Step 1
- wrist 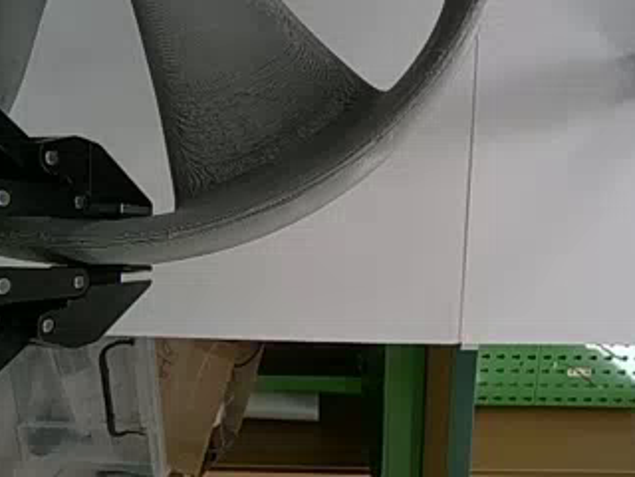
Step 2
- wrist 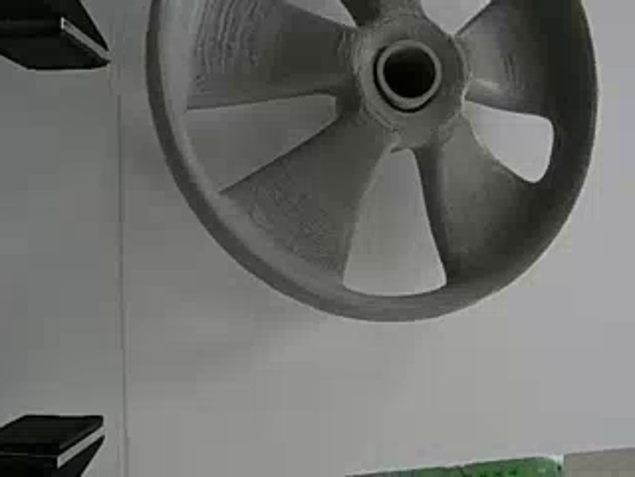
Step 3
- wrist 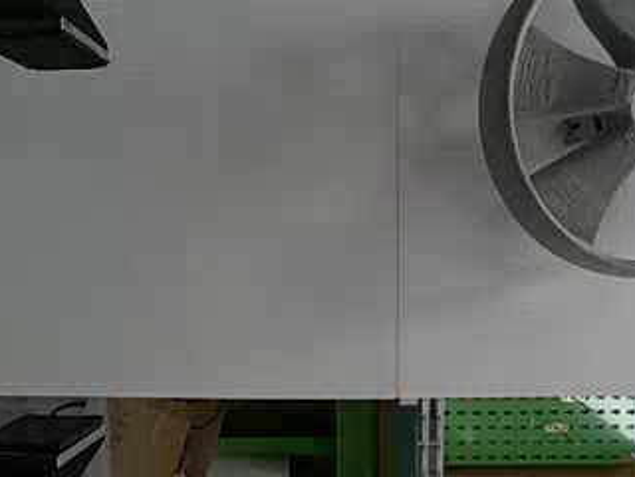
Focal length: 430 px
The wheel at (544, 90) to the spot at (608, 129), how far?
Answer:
Approximately 6.3 cm
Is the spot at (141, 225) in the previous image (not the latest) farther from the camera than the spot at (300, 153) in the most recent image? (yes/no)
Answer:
No
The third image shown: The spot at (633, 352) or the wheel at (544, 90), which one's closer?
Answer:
The wheel at (544, 90)
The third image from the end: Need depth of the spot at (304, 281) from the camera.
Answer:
Approximately 47.4 cm
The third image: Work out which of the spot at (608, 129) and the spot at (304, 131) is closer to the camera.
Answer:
The spot at (608, 129)
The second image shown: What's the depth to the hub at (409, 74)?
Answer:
Approximately 25.9 cm
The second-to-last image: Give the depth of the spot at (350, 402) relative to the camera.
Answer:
Approximately 35.7 cm
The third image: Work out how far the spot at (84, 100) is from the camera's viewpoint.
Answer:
Approximately 47.2 cm
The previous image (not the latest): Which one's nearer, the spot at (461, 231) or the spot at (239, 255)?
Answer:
The spot at (239, 255)
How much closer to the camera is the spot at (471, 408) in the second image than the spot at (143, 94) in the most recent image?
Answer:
10.0 cm
